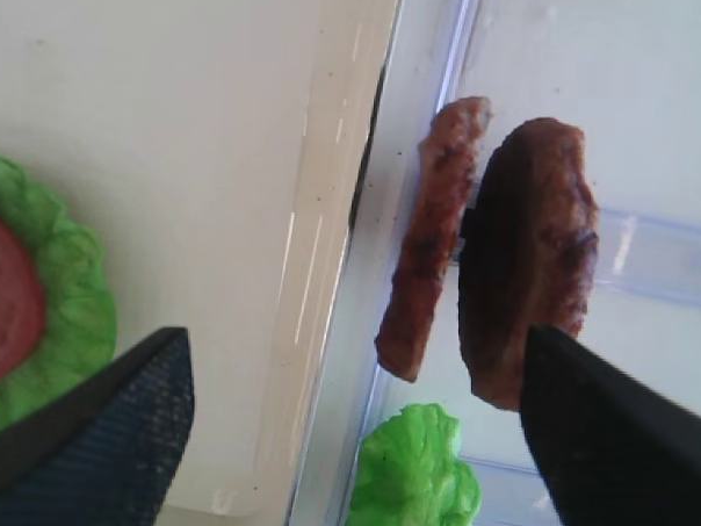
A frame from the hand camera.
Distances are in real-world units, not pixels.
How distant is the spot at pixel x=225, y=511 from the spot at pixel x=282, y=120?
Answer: Close to 18.4 cm.
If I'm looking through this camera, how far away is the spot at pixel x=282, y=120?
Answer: It's 22.0 cm away.
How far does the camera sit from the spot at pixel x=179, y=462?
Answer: It's 11.8 cm away.
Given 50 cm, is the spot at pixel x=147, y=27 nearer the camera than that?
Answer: Yes.
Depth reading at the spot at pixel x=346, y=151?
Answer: Its depth is about 22.4 cm.
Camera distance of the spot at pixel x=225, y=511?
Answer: 27.4 cm, roughly.
